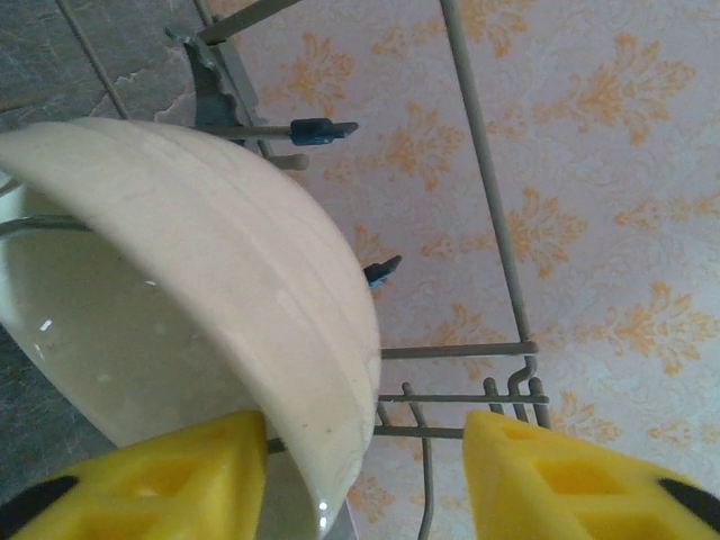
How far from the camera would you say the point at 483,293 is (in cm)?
30.9

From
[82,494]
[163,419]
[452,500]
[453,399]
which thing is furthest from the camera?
[452,500]

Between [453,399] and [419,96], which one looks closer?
[419,96]

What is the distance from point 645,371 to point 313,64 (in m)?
0.306

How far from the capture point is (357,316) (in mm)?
90

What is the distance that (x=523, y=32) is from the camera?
25.7cm

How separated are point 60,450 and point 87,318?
7.9 centimetres

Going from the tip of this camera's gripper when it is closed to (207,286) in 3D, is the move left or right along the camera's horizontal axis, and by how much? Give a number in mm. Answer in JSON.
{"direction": "left", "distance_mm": 23}

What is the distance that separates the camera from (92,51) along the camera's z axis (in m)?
0.197

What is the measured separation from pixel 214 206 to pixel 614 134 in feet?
0.839

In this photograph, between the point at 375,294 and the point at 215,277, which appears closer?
the point at 215,277

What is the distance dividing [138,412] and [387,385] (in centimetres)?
25.2

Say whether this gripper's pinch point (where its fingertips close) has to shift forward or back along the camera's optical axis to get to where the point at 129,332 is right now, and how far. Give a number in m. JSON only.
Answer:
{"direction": "forward", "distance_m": 0.033}

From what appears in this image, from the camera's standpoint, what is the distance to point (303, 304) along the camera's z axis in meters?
0.074

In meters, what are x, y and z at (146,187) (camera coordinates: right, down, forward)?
(-0.033, -0.012, 0.066)

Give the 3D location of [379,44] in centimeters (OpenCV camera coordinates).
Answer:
(1.0, -14.9, 29.3)

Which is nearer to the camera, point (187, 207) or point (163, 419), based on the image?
point (187, 207)

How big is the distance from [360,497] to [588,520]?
0.391 meters

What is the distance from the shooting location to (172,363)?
0.424 ft

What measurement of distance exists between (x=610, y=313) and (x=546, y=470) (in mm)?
244

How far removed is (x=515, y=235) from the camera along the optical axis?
11.40 inches

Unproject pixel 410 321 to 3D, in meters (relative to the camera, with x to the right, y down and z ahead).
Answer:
(0.035, 0.042, 0.338)

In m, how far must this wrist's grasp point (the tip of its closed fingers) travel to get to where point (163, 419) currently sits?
0.073

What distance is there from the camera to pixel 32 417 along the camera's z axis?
15.8 cm

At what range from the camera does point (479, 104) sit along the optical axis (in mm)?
277

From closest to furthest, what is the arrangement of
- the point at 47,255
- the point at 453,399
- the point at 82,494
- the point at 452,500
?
the point at 82,494, the point at 47,255, the point at 453,399, the point at 452,500

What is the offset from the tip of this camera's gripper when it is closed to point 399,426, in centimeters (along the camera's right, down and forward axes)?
(2.9, 9.7, 26.9)
